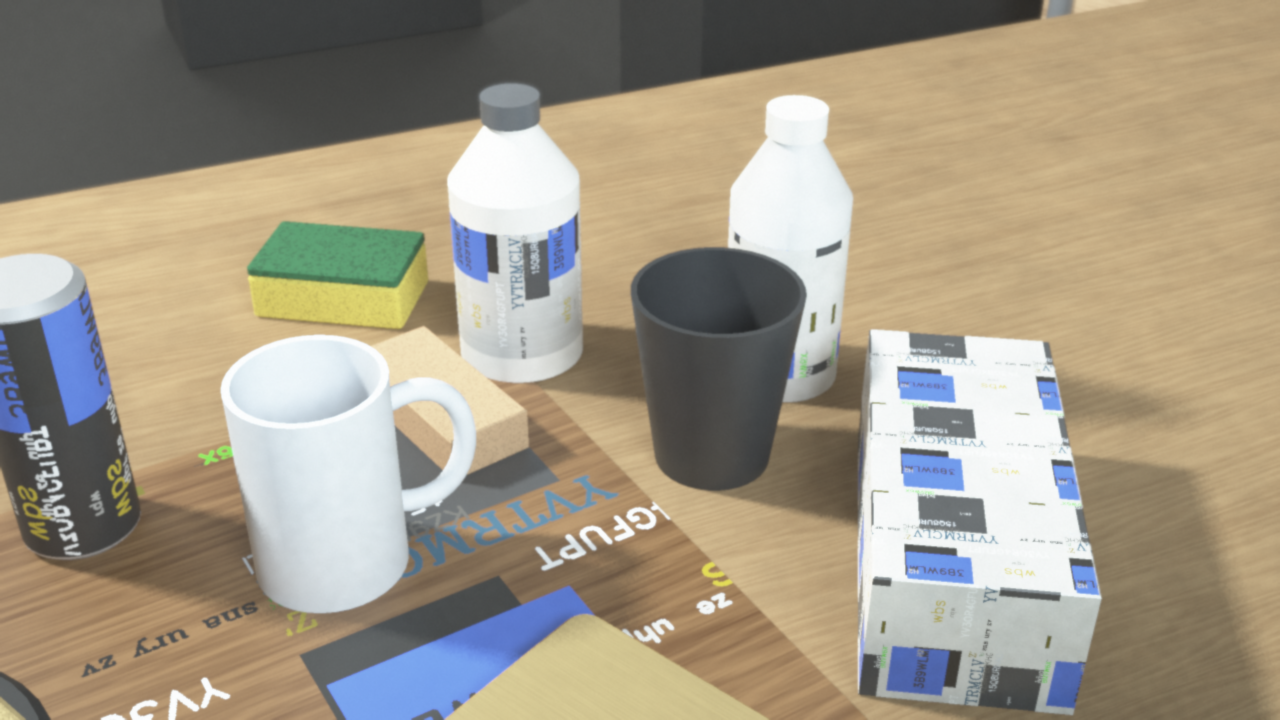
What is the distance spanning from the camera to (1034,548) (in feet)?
1.872

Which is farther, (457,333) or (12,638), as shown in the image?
(457,333)

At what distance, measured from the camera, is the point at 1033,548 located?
22.46 inches

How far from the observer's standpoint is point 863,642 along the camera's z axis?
1.910 ft

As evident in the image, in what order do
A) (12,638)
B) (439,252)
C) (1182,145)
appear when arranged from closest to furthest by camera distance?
(12,638)
(439,252)
(1182,145)

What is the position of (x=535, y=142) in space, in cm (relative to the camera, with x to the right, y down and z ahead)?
(-5.2, -10.9, 72.4)

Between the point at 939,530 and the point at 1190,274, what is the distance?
38.8 centimetres

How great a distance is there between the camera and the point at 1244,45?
46.95 inches

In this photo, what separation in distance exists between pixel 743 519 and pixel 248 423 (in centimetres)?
23.8

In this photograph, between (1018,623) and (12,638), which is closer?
(1018,623)

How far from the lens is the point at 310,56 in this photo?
341.2 centimetres

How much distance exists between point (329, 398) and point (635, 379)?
0.637ft

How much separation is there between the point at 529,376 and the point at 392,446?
168 millimetres

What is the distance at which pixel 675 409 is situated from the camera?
0.676 m

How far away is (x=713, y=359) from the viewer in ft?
2.125

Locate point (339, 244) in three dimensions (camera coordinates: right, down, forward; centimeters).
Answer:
(-17.4, -6.7, 83.7)

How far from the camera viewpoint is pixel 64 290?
59.6 centimetres

